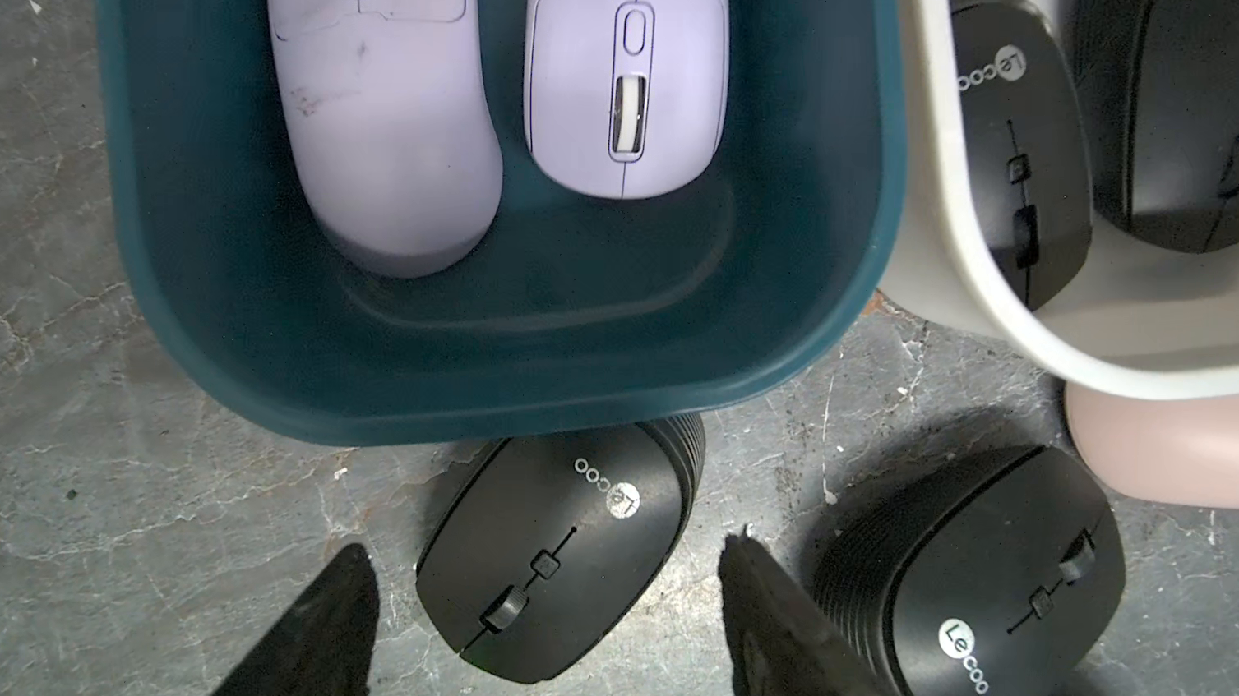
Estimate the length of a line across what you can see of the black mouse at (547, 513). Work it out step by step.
Real span ~ 5.6 cm
Edge pixels: (481, 465), (647, 585)
Apparent span = sqrt((647 - 481)**2 + (585 - 465)**2) = 205 px
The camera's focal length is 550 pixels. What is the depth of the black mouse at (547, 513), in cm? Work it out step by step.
Distance = focal length * real span / apparent span = 550 * 5.6 / 205 = 15.0 cm
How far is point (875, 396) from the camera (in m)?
0.182
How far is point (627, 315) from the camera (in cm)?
17.2
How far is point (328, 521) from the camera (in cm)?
17.8
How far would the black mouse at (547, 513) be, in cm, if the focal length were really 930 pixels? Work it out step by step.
Distance = focal length * real span / apparent span = 930 * 5.6 / 205 = 25.4 cm
